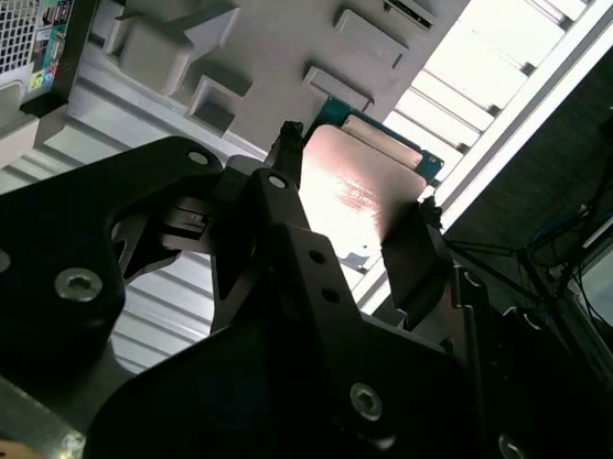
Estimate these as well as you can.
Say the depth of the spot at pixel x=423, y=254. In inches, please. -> 5.2
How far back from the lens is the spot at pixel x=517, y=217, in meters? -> 1.341
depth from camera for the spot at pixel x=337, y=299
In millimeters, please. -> 78
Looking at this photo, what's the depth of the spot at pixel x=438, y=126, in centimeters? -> 36.8
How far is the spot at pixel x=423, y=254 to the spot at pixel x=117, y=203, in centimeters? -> 8.8
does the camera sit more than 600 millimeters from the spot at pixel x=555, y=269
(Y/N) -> Y.
